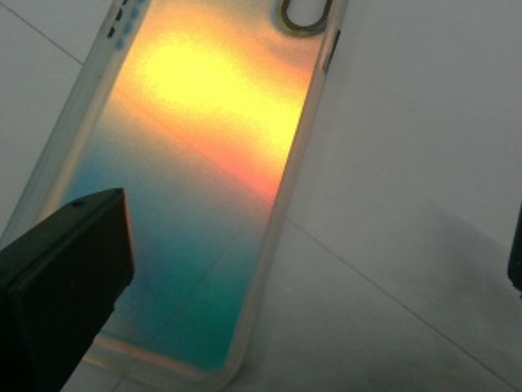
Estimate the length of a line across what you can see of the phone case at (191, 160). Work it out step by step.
Physical span ≈ 8.1 cm
Opposite edges: (58, 121), (291, 190)
Span in the image = √((291 − 58)² + (190 − 121)²) = 243 px
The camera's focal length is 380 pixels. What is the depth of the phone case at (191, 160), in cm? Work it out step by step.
Depth = focal length × physical span / span in the image = 380 × 8.1 / 243 = 12.7 cm
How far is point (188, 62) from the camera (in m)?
0.129
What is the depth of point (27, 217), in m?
0.119
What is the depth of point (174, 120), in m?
0.124
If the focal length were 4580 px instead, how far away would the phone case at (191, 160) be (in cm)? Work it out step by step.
Depth = focal length × physical span / span in the image = 4580 × 8.1 / 243 = 152.7 cm
